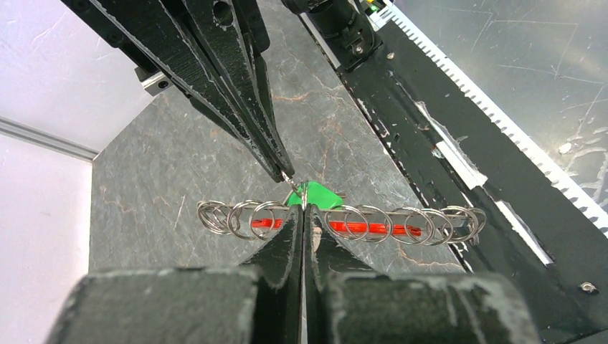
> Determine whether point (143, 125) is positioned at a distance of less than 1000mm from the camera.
Yes.
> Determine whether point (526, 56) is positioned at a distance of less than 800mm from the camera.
Yes.
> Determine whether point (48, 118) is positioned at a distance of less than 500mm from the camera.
No.
